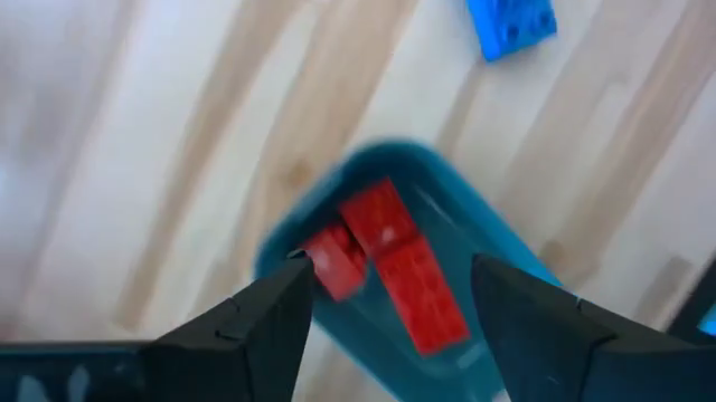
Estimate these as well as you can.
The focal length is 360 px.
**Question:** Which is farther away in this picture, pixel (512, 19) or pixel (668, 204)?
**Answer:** pixel (668, 204)

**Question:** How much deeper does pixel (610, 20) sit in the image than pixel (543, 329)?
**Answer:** about 12.4 cm

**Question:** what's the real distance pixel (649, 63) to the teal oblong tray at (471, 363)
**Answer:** about 19.6 cm

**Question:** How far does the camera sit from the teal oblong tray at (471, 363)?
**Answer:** about 20.7 cm

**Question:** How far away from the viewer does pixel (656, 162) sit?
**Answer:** about 20.9 cm

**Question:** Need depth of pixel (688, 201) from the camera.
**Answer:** about 21.4 cm

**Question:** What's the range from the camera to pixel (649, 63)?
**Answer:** about 19.9 cm

